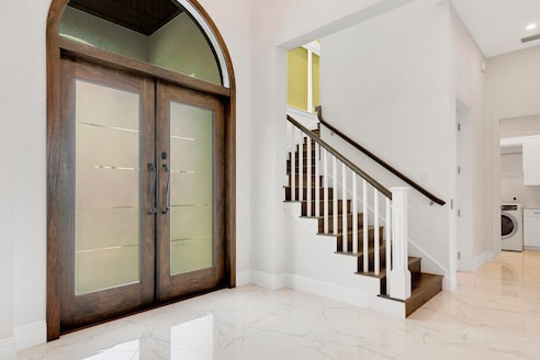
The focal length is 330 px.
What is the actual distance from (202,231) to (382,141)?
250 centimetres

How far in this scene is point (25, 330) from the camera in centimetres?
217

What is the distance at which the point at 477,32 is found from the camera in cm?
456

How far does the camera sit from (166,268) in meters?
3.05

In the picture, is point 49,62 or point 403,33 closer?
point 49,62

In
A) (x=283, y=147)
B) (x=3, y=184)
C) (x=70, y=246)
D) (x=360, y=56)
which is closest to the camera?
(x=3, y=184)

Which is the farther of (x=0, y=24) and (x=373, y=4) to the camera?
(x=373, y=4)

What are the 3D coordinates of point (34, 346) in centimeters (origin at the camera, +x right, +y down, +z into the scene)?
(-159, 112, 218)

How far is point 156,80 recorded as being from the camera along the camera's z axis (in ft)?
10.1

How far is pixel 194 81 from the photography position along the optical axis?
10.8ft

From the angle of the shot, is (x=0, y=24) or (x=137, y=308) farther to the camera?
(x=137, y=308)

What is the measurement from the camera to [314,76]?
21.4 feet

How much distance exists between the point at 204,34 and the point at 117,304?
2760 mm

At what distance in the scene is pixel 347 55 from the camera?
4568mm

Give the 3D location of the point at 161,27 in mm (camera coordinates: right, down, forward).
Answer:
(-1028, -1445, 3202)

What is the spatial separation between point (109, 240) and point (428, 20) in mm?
4153

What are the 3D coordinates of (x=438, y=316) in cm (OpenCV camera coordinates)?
(145, 117, 271)

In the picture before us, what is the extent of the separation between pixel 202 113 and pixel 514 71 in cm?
490

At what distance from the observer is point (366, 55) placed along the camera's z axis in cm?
437

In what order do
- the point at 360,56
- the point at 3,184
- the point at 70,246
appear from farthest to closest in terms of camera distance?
the point at 360,56 → the point at 70,246 → the point at 3,184

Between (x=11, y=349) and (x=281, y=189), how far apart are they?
253 centimetres

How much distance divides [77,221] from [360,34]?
4039mm

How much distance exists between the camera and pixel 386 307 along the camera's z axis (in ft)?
9.06
